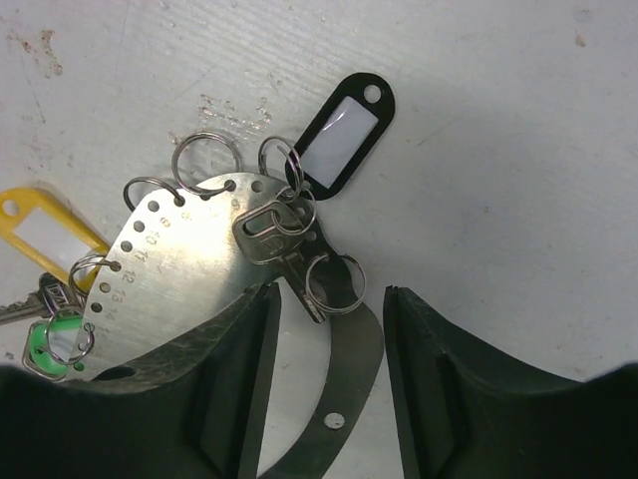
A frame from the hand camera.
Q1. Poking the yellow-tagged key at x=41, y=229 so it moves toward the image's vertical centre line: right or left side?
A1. left

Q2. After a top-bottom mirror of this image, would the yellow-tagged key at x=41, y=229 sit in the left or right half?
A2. left

